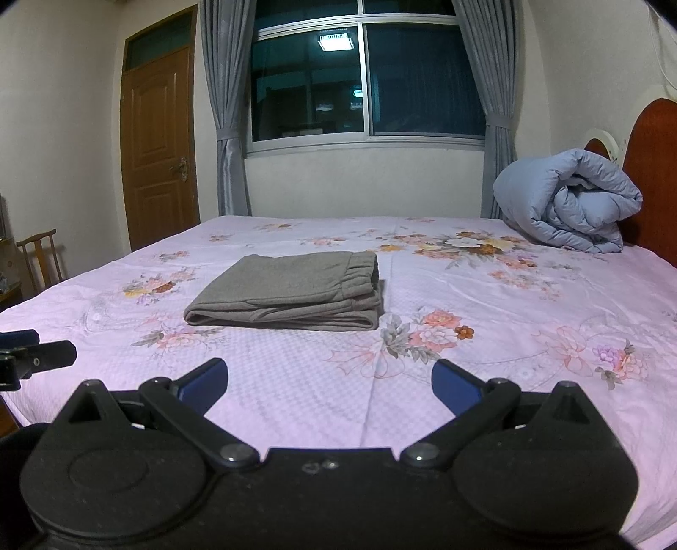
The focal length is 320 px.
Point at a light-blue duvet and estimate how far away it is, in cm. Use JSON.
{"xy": [570, 197], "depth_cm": 76.7}
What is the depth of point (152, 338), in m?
0.410
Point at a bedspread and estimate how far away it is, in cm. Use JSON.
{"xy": [490, 300], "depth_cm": 49.6}
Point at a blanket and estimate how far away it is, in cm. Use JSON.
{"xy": [320, 291], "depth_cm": 45.3}
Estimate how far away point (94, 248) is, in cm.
203.5
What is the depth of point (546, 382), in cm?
28.4
